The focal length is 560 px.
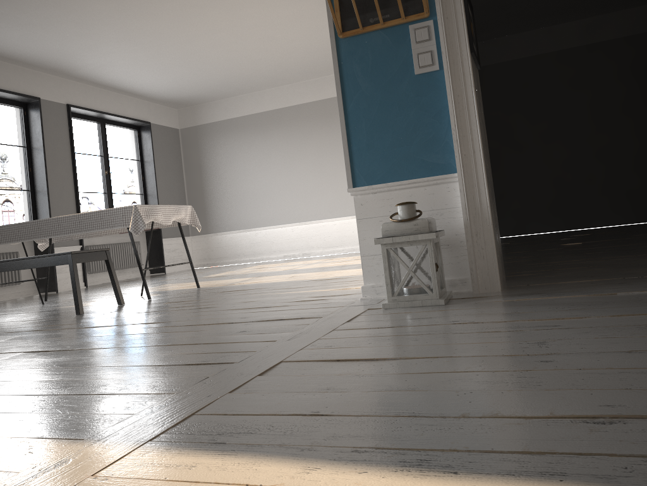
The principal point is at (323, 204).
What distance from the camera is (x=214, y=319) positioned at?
9.48ft

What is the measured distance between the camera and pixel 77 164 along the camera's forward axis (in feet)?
161

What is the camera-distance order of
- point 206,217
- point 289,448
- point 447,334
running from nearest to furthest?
point 289,448 < point 447,334 < point 206,217

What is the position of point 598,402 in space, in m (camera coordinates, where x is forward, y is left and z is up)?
(1.05, -0.52, -0.37)

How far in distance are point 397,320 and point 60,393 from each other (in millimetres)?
1211

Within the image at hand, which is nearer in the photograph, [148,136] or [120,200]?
[148,136]

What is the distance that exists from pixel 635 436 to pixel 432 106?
7.00 ft

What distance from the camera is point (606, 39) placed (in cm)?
795

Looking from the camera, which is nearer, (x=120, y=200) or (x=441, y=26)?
(x=441, y=26)

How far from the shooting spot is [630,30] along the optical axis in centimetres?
784

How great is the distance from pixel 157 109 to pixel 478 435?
976 cm

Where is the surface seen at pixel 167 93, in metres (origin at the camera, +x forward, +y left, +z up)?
(9.38, 2.61, 1.87)

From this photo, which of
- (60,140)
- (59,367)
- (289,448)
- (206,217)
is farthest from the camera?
(206,217)

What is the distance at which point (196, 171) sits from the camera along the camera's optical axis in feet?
34.0

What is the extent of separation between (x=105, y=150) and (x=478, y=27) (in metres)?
5.98

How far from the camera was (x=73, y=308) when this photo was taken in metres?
4.60

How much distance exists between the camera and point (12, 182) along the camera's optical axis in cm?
4279

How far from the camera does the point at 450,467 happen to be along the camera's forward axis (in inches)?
33.8

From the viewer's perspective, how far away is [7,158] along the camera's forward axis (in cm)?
4270

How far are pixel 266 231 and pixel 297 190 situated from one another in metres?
0.93

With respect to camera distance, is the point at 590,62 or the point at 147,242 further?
the point at 147,242

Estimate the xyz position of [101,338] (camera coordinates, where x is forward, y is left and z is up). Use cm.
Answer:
(268, 106, -64)

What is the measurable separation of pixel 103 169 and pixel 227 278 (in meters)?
3.75
